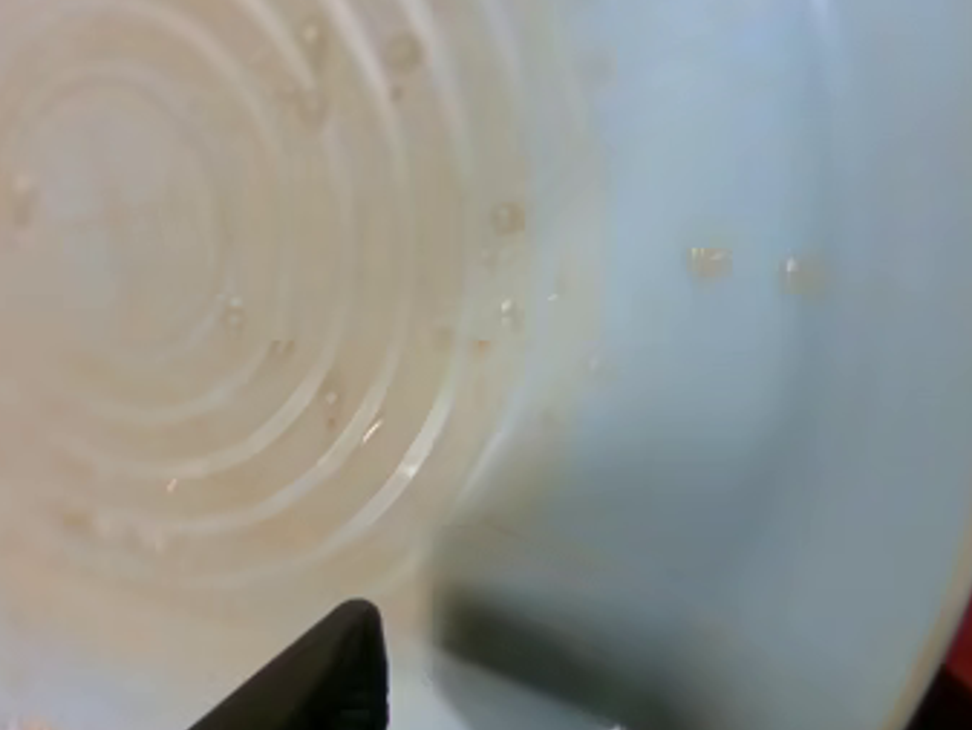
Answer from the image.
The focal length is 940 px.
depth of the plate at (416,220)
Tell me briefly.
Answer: It's roughly 10.3 centimeters from the lens.
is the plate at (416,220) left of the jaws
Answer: yes
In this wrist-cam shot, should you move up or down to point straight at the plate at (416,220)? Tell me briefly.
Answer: Head up to aim at the plate at (416,220).
